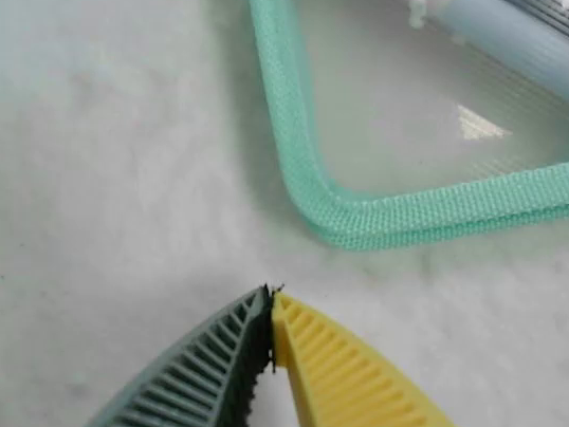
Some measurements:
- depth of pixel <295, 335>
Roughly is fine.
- 12 centimeters
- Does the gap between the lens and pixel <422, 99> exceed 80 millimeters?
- yes
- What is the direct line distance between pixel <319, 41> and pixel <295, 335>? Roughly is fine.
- 13 centimeters
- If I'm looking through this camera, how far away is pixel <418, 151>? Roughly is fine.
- 18 centimeters
